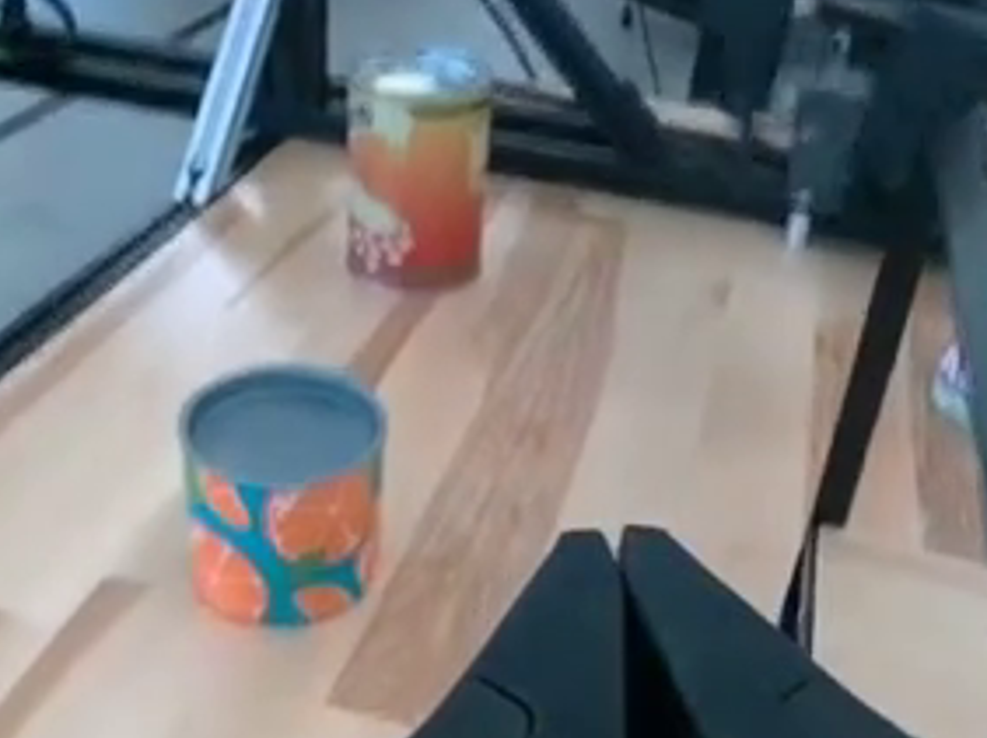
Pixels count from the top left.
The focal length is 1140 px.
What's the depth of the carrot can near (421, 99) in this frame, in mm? 504 mm.
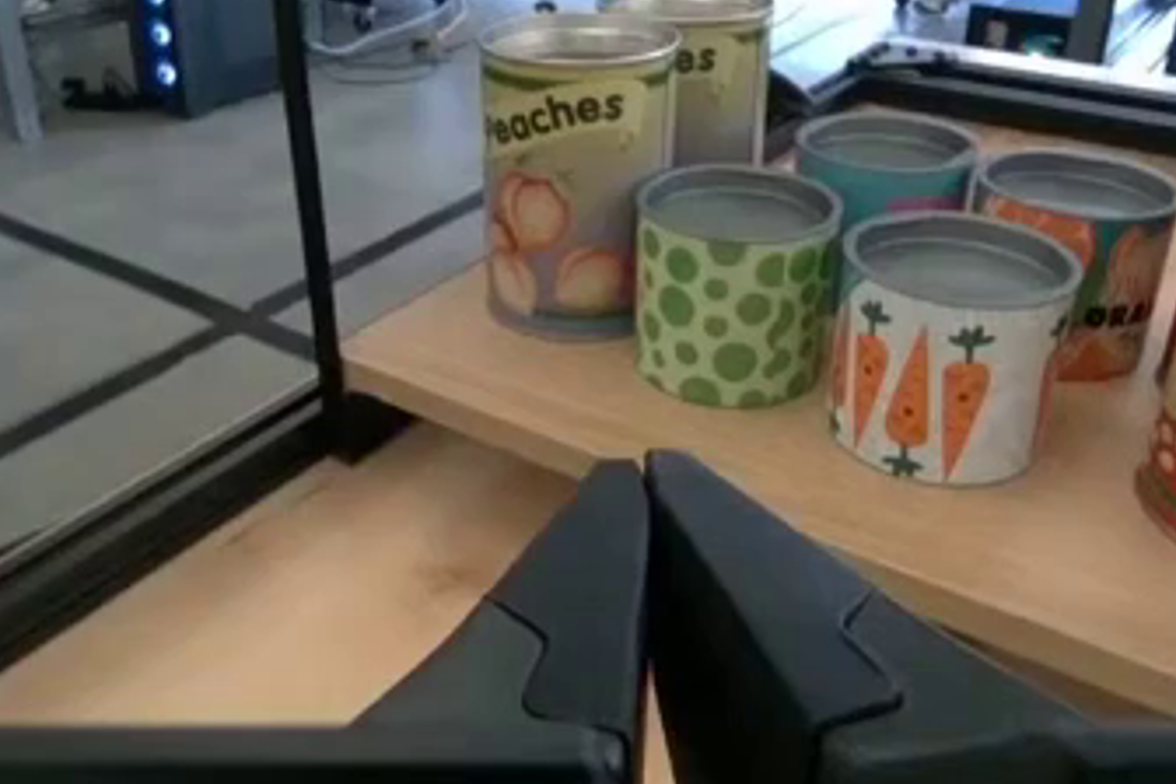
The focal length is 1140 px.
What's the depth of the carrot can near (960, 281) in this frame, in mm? 319 mm.
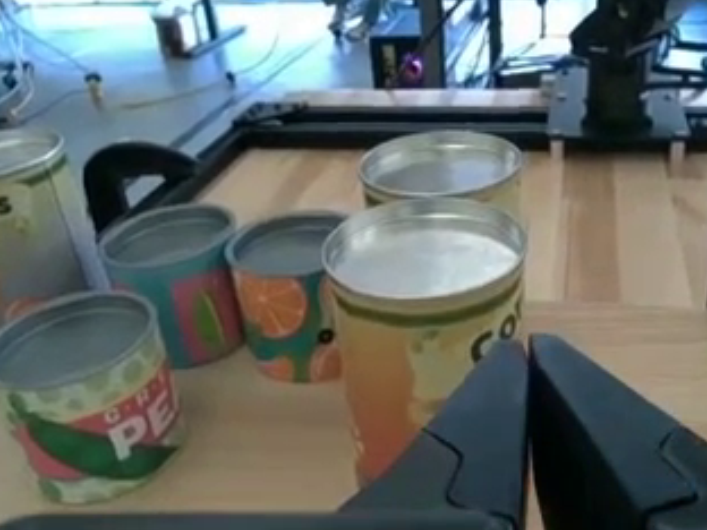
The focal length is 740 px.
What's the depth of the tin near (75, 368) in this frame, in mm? 274 mm.
